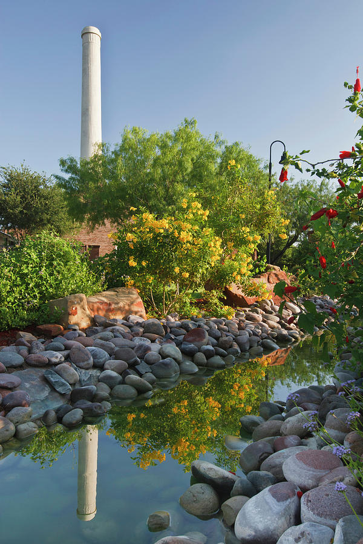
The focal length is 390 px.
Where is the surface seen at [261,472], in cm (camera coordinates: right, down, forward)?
(53, 134, 263)

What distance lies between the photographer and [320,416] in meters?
3.34

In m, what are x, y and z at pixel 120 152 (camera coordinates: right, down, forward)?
(-2.70, -5.34, 17.56)

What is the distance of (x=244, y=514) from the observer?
220 centimetres

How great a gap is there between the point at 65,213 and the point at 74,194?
385 centimetres

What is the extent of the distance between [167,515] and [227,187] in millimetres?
8117

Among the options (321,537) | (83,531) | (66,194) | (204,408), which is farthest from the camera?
(66,194)

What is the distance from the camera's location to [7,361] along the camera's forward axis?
4230mm

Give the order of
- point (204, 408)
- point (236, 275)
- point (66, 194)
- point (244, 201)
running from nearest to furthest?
point (204, 408), point (236, 275), point (244, 201), point (66, 194)

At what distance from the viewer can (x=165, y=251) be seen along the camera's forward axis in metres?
7.06

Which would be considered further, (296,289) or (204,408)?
(204,408)

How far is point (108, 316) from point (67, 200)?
14.5 meters

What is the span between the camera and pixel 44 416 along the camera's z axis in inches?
147

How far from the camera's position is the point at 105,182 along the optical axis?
58.9 feet

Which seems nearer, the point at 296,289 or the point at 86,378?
the point at 296,289

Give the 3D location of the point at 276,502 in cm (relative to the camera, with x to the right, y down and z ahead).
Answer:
(52, 126, 215)

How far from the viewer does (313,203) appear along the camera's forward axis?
2.58 meters

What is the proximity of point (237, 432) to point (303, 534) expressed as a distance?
1.75 meters

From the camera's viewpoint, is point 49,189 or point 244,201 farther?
point 49,189

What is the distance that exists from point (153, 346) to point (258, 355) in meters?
2.00

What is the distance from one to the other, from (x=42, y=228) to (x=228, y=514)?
22.9 meters

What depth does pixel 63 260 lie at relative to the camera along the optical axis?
6.55 metres

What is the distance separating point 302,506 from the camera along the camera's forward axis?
2072 millimetres
